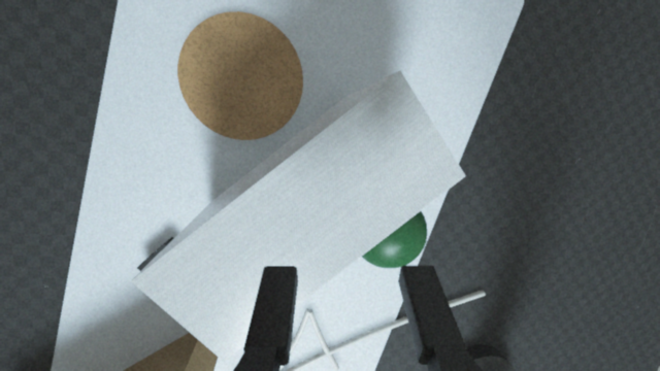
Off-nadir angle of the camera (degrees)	15
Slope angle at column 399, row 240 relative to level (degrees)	7
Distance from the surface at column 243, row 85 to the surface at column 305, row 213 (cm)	15.2
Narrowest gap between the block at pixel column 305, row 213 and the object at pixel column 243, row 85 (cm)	1.3
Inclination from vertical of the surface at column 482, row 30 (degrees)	90
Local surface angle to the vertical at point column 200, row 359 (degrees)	0
